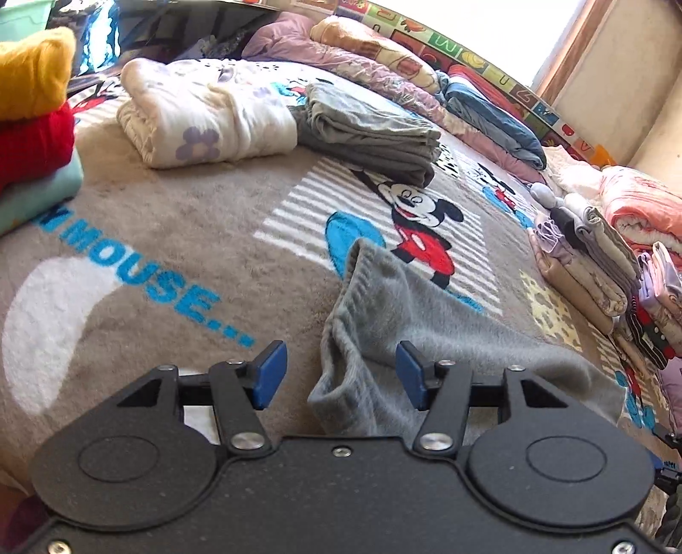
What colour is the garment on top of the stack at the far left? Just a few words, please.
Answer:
Mustard yellow
Of pixel (546, 50) and the Mickey Mouse blanket @ (178, 230), which is a longer way from the camera? Tell me briefly.
Answer:
My answer is pixel (546, 50).
State how much farther from the camera pixel (449, 21) is than the grey knit garment @ (409, 323). A rough figure will do. Tell me briefly.
Answer:
It's 38 inches deeper.
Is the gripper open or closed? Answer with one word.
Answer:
Open
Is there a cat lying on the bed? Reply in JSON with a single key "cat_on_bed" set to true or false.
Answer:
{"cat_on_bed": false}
What distance separates pixel (546, 50) from the Mickey Mouse blanket @ (178, 230)? A rough figure will do. Tell me briefly.
Answer:
Somewhere around 81 inches.
